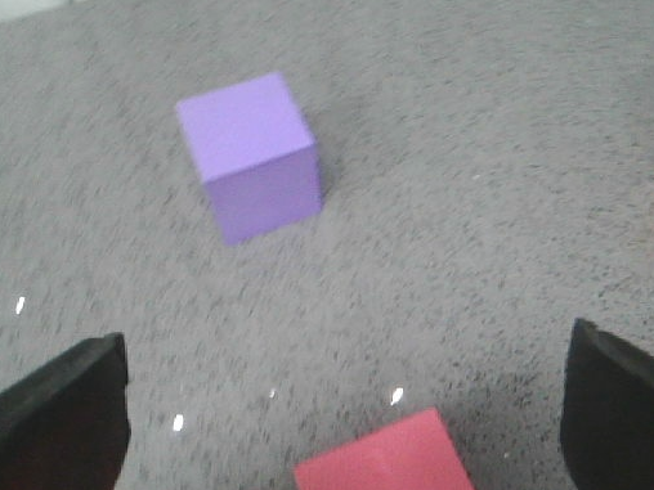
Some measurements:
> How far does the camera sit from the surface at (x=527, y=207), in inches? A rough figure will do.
Roughly 15 in
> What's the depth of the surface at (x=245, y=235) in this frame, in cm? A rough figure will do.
Roughly 37 cm
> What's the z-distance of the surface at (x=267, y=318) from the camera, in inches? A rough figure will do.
Roughly 13 in
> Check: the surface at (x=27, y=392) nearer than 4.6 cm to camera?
No
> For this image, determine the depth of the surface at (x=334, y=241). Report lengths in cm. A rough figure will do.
Roughly 37 cm
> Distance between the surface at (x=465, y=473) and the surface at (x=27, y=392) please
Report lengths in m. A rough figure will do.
Roughly 0.19 m
